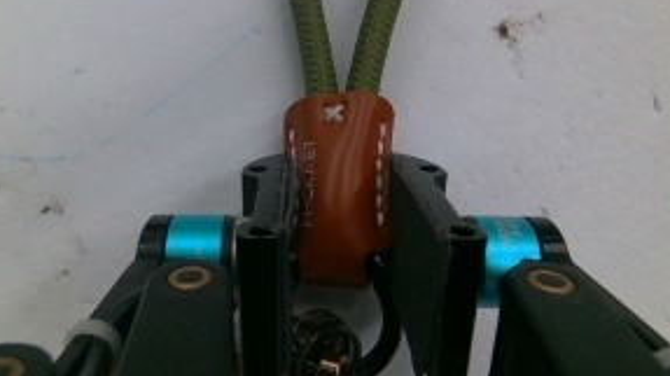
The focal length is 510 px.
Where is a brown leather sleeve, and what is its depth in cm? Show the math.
Position in the image: (339, 122)
Endpoints: (339, 94), (339, 286)
Size in pixels = 286 - 94 = 192 px
Physical size ≈ 3.4 cm
Distance from the camera = focal length × physical size / size in pixels = 510 × 3.4 / 192 = 9.0 cm
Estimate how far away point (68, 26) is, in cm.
12.1
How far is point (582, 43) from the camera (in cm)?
12.1
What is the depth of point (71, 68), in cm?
12.0
